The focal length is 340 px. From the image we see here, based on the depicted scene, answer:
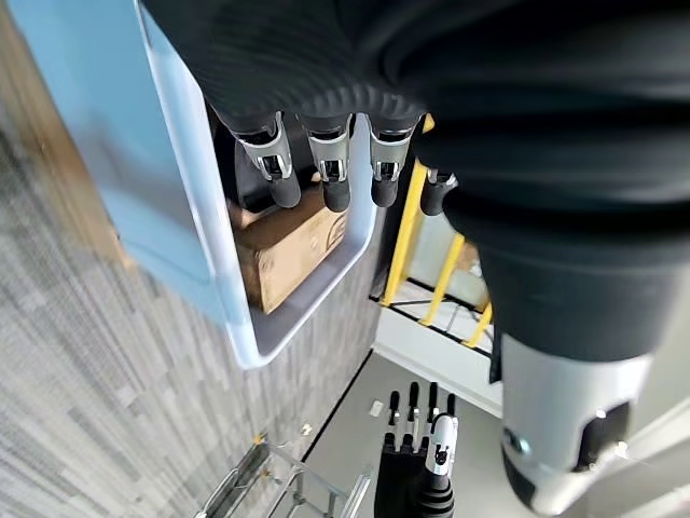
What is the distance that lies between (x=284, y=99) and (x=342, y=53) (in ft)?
0.084

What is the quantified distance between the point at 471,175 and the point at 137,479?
4.677 feet

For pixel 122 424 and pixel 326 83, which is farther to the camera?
pixel 122 424

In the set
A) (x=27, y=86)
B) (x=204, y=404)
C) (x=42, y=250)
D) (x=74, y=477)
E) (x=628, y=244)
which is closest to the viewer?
(x=628, y=244)

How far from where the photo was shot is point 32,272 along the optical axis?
24.89 inches

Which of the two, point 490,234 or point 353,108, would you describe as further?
point 353,108

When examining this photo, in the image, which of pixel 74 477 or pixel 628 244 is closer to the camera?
pixel 628 244

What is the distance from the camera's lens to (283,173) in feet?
0.506

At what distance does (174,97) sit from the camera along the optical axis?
10.13 inches

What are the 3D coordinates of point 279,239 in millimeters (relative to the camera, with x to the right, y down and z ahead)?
(-110, -60, 507)

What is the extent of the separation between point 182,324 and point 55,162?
0.602 metres

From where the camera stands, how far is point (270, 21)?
0.205 feet

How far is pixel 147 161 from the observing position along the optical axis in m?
0.348

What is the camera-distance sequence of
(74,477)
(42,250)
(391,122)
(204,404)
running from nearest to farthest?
(391,122) < (42,250) < (74,477) < (204,404)

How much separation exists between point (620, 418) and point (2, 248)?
0.835m

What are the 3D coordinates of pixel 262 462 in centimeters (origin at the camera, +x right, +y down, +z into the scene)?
(-50.5, 102.9, 189.1)

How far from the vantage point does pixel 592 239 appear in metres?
0.051

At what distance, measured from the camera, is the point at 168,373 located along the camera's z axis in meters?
1.039

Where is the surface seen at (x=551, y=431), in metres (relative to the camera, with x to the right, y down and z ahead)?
(0.042, 0.032, 0.071)

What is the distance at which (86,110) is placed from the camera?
0.364m

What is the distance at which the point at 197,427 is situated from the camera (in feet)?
4.191

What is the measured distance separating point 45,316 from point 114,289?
0.449ft

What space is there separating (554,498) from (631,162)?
7.6cm
